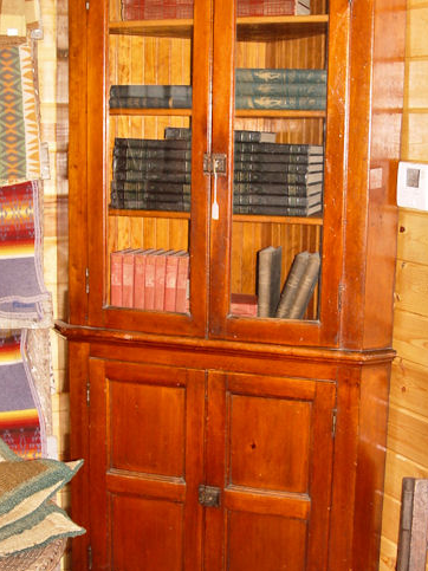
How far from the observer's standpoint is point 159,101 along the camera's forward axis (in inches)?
92.9

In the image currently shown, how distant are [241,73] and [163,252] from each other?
52 centimetres

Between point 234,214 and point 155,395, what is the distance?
54 centimetres

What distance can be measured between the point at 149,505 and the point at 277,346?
0.60 metres

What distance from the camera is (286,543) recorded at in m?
2.37

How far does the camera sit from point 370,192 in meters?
2.20

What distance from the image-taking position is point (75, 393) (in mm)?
2508

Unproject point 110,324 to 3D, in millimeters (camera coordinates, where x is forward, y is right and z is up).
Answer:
(2436, -283, -107)

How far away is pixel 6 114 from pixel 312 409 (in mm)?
1096

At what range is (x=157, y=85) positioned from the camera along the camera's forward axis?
237cm

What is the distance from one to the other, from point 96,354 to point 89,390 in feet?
0.35

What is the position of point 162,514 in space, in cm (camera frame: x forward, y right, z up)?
(247, -14, -64)

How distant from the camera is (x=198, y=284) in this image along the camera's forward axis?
2352 millimetres

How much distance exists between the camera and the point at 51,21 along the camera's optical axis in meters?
2.53

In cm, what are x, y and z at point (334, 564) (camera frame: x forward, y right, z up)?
(233, 32, -73)

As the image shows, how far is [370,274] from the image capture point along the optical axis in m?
2.23

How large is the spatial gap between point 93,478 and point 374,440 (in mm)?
791

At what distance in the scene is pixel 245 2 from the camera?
88.3 inches
